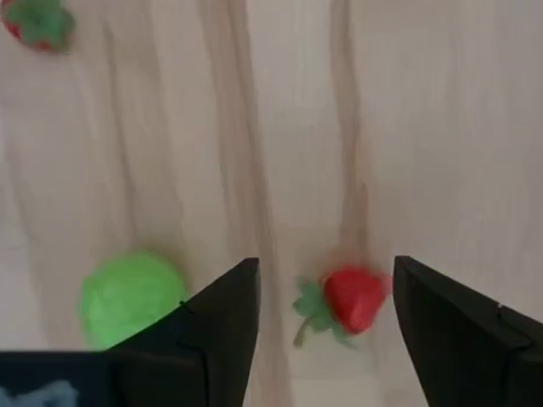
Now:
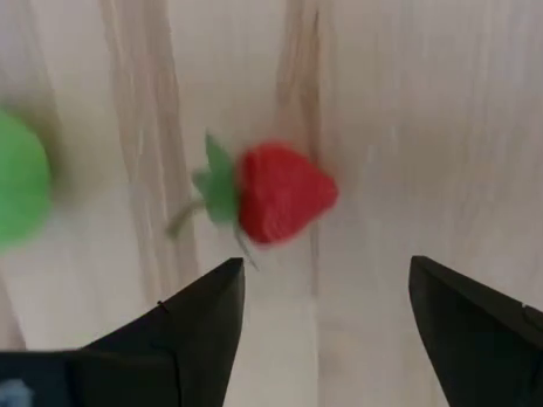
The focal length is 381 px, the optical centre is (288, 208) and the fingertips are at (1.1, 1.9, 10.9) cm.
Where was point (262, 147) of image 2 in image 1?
[337, 272]
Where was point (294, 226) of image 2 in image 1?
[368, 318]
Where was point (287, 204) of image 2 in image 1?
[361, 305]
